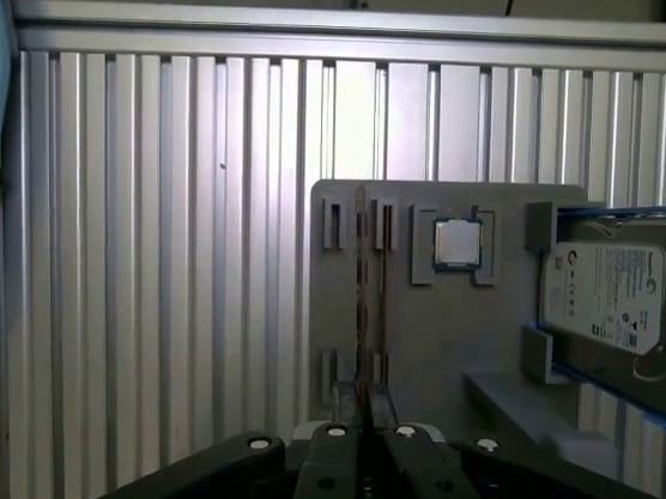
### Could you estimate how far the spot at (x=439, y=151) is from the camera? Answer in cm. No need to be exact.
~35 centimetres

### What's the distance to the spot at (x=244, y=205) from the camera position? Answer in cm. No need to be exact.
~35 centimetres

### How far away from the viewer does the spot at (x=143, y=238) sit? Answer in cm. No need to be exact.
~34 centimetres

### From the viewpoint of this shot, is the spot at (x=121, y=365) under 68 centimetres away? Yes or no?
yes

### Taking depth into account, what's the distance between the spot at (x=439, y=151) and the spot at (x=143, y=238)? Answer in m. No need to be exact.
~0.23 metres

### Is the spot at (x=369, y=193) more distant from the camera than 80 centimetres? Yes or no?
no

